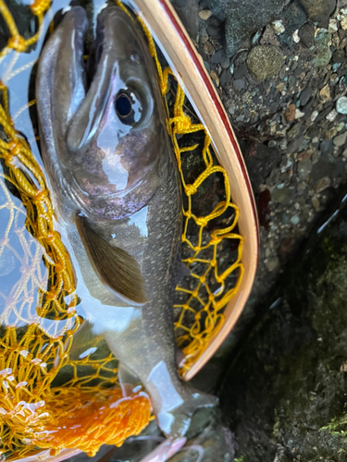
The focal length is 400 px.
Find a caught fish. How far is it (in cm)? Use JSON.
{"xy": [117, 199], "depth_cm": 28.5}
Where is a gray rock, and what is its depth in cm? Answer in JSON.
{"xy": [265, 61], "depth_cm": 33.3}
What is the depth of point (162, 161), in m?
0.28
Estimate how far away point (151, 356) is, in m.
0.40
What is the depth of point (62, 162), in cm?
26.9
